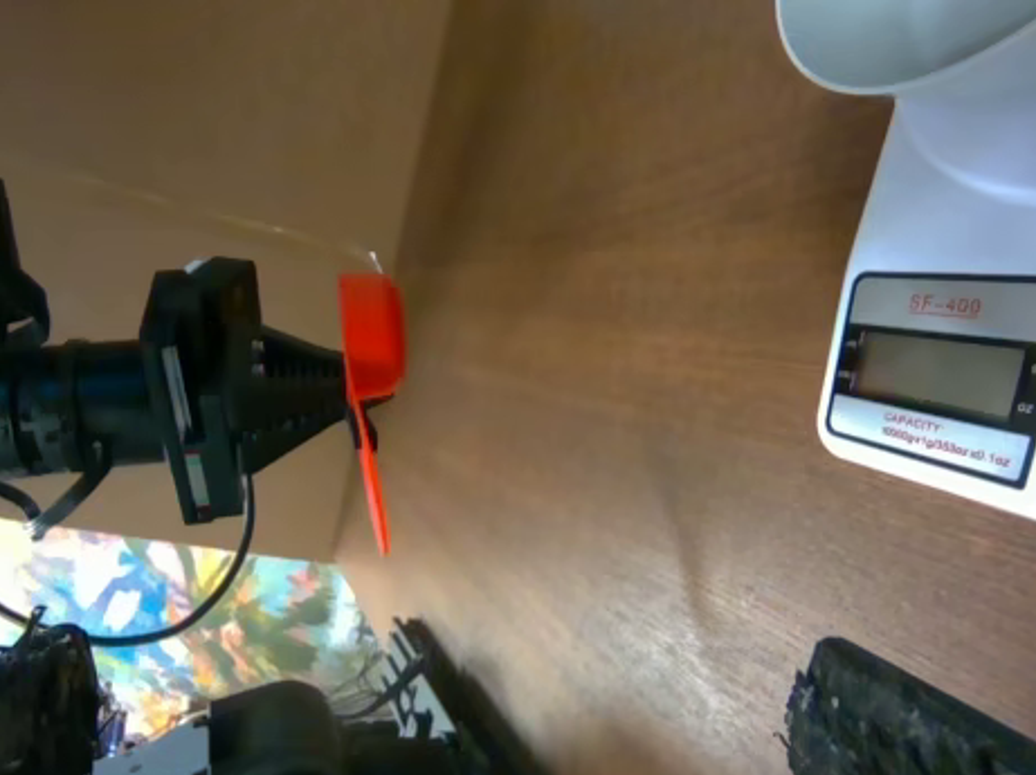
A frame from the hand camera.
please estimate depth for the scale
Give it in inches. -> 7.7
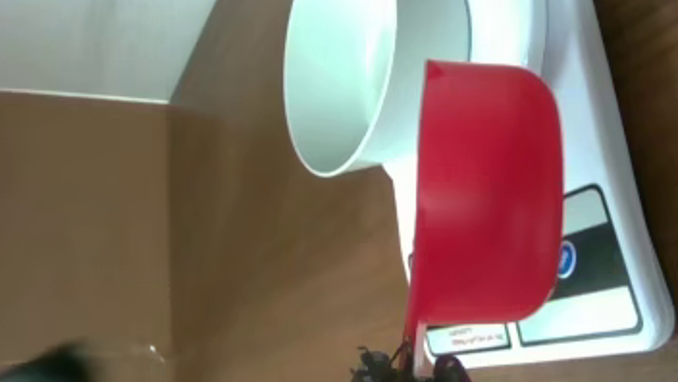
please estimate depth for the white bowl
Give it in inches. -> 13.5
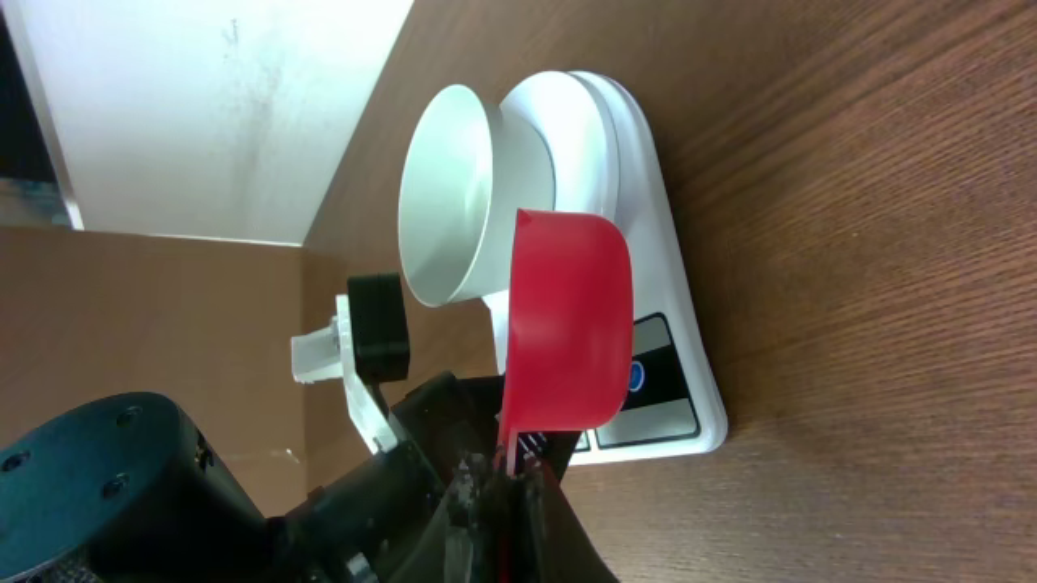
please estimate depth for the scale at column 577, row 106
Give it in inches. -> 10.5
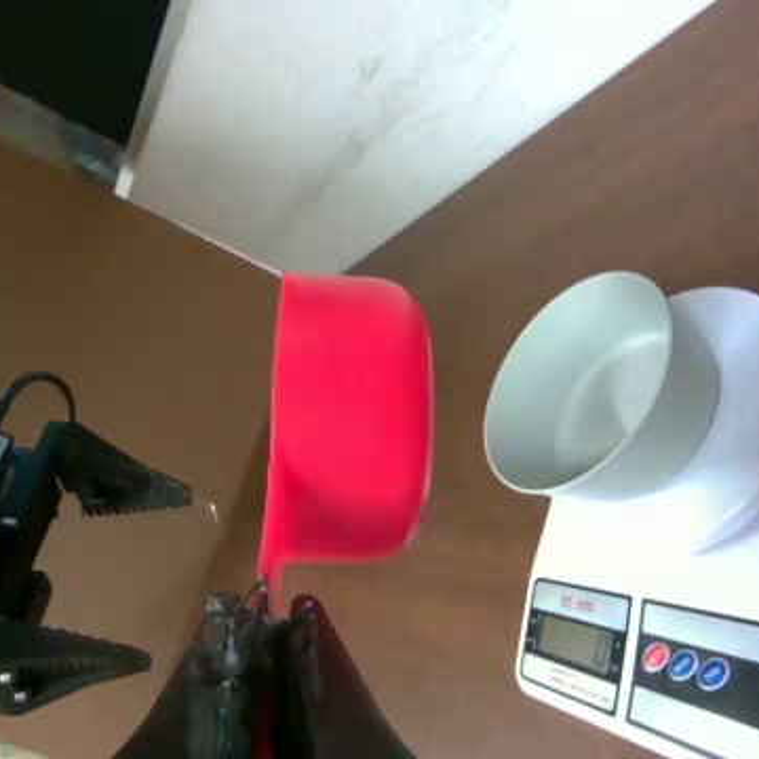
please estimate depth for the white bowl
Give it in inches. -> 14.6
